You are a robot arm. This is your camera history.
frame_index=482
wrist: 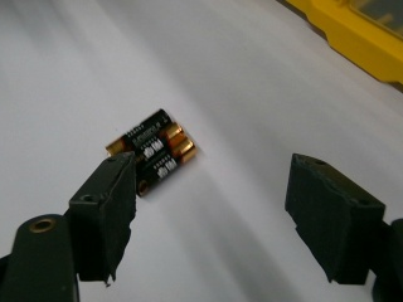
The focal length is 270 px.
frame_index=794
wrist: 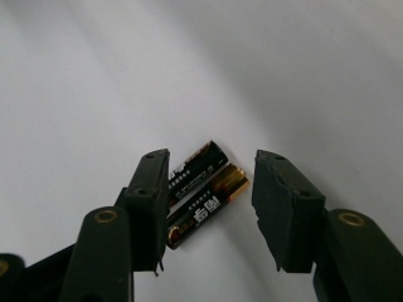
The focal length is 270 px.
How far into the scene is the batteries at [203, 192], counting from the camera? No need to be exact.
13 centimetres.
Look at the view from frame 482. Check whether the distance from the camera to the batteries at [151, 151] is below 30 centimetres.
Yep.
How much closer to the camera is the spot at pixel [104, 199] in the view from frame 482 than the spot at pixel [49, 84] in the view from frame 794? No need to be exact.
10 centimetres.
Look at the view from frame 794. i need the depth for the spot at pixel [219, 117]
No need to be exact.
15 centimetres.
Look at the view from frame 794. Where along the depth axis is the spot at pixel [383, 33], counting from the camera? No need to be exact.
15 centimetres.
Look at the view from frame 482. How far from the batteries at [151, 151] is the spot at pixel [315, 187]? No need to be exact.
12 centimetres.
